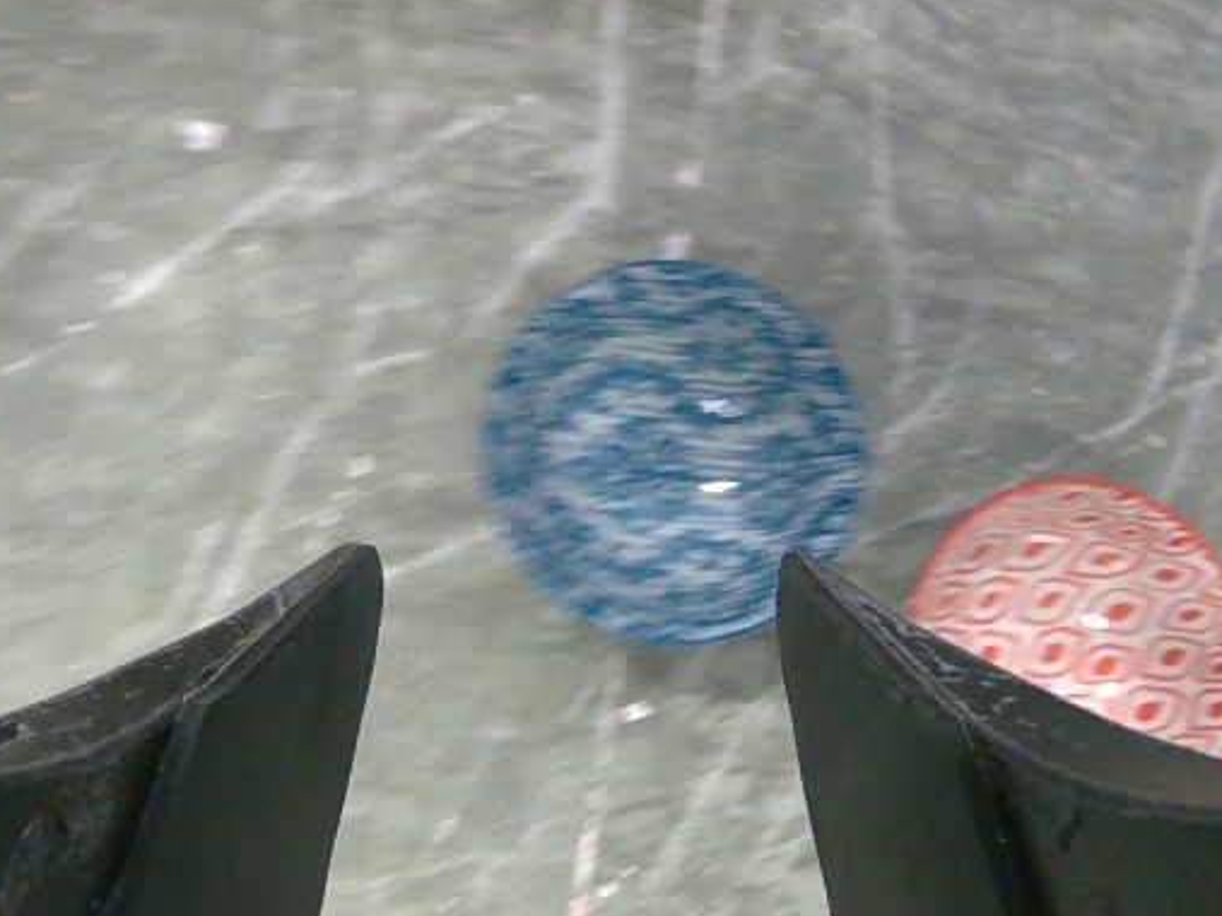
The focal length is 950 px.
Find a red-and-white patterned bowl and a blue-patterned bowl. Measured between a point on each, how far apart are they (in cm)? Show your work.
Red-and-white patterned bowl: pixel (1073, 579), depth ≈ 33.6 cm
Blue-patterned bowl: pixel (676, 430), depth ≈ 33.4 cm
Offset in the image plane ≈ 15.2 cm
Depth offset = 33.6 − 33.4 = 0.2 cm
Straight-line distance = √(offset in the image plane² + depth offset²) = √(15.2² + 0.2²) = 15.2 cm
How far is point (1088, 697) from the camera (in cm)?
33.1
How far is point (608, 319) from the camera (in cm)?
30.9
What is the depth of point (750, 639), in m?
0.338
